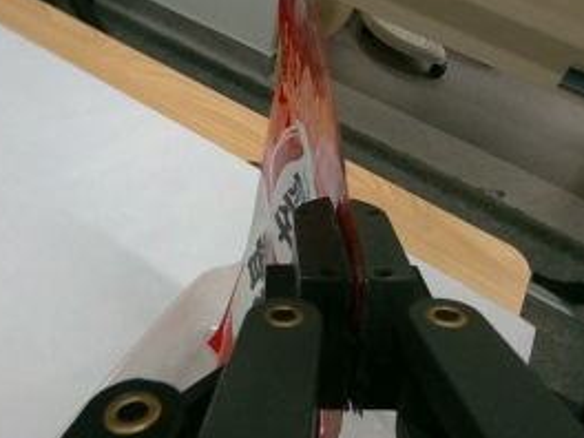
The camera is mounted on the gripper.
Relative to the camera, is the spot at pixel <554, 288> farther off than the spot at pixel <195, 304>? (yes/no)
=> Yes.
Depth to the spot at pixel <40, 370>, please.
=> Close to 0.27 m.
From the viewpoint of this shot, is the spot at pixel <478, 113> under 2.5 m away? (yes/no)
=> Yes.
depth check: the spot at pixel <545, 293> beyond the spot at pixel <213, 167>? (yes/no)
=> Yes.
Compute the depth of the spot at pixel <565, 138> in camera coordinates.
=> Roughly 1.69 m.
Using depth, how far is the spot at pixel <195, 304> from the spot at pixel <213, 167>?
=> The distance is about 0.16 m.
